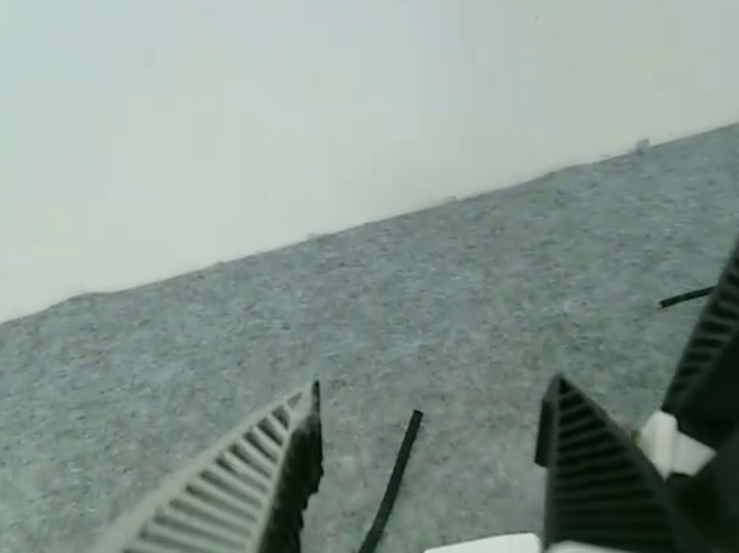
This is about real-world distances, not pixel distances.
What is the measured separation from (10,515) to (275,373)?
15.2 centimetres

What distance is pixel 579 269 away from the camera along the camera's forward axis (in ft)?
1.380

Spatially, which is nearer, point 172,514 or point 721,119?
point 172,514

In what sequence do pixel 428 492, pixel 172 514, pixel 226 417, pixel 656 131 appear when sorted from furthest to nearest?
pixel 656 131, pixel 226 417, pixel 428 492, pixel 172 514

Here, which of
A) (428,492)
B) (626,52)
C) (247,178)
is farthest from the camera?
(626,52)

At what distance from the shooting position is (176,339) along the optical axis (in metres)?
0.417

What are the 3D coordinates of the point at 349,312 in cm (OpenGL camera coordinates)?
(-1.4, -2.4, -41.6)

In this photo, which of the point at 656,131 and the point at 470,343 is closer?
the point at 470,343

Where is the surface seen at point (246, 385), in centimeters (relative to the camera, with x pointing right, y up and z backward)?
(-7.4, -6.6, -37.0)

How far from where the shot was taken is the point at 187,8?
0.399 m

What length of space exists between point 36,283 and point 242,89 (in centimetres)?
20.5

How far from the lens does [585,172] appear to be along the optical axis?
533 mm

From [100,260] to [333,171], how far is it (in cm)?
18.5

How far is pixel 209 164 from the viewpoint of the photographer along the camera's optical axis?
1.478 ft

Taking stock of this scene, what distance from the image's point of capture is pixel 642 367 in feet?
1.110

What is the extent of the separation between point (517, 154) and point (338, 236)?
17.1cm

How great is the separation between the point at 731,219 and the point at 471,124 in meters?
0.207

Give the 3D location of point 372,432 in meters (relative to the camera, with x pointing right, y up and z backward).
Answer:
(0.001, -0.083, -0.327)

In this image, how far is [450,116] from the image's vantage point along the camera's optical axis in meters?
0.491

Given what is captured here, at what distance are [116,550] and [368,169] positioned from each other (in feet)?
1.412

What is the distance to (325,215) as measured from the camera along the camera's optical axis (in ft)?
1.638

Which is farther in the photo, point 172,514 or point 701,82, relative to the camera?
point 701,82

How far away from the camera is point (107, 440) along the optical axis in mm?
349
